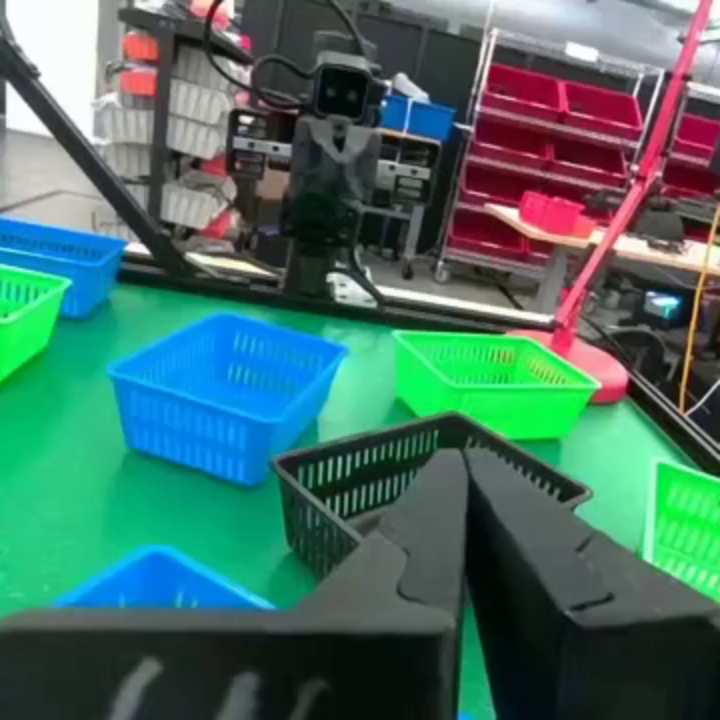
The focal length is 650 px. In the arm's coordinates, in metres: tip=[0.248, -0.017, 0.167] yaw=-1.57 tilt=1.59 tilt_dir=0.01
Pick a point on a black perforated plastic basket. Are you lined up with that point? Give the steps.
Black perforated plastic basket: at (343, 479)
Where the gripper would land if it went straight down: below the picture
Offset right in the picture ≈ -0.014 m
Offset up in the picture ≈ 0.236 m
Picture right, in the arm's axes = (cos(yaw), sin(yaw)) = (cos(-1.57), sin(-1.57)) = (0.001, -1.000)
Picture up, in the arm's axes = (-sin(yaw), cos(yaw)) = (1.000, 0.001)
Move = offset right · picture right + offset up · picture up = -0.014 · (0.001, -1.000) + 0.236 · (1.000, 0.001) = (0.236, 0.014) m
Goal = tip + move = (0.248, -0.017) + (0.236, 0.014) = (0.484, -0.003) m
Length of the move = √(0.236² + 0.014²) = 0.236 m
Lined up (within 0.02 m)? 0.236 ≥ 0.02, so no
